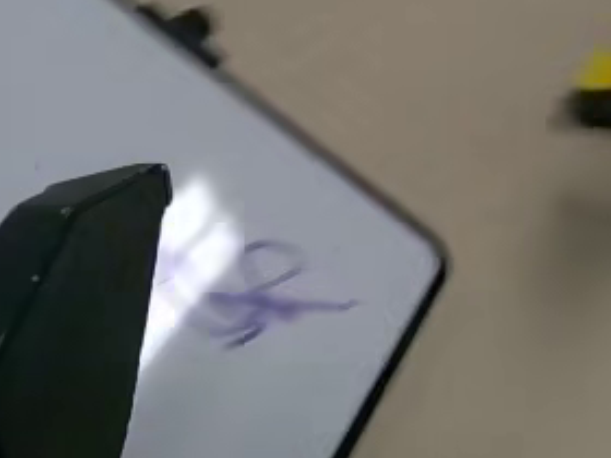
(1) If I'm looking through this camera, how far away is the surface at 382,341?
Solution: 0.264 m.
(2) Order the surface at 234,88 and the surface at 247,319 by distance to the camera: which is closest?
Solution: The surface at 247,319.
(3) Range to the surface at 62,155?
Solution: 0.255 m.
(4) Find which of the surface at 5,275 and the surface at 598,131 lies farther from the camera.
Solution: The surface at 598,131.
